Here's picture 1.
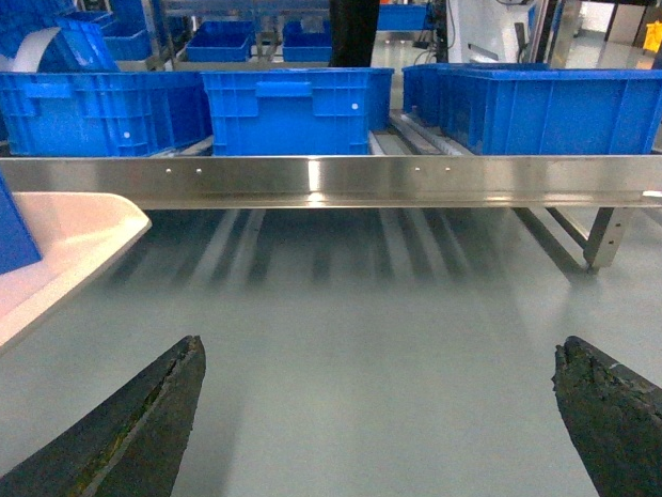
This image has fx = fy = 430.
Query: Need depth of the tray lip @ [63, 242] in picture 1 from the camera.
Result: 0.342 metres.
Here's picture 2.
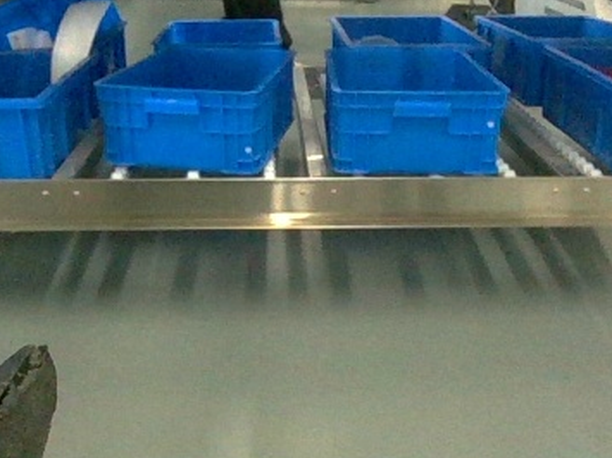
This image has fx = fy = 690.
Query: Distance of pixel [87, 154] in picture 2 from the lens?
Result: 1.373 metres.
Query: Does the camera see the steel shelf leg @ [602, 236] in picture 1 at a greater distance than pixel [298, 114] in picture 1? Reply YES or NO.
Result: YES.
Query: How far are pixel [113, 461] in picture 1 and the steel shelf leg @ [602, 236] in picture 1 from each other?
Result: 1.213 metres.
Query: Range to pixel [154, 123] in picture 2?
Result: 1.317 metres.
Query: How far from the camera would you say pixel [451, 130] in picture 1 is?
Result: 1.094 metres.
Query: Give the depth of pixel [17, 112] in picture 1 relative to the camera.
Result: 0.883 metres.
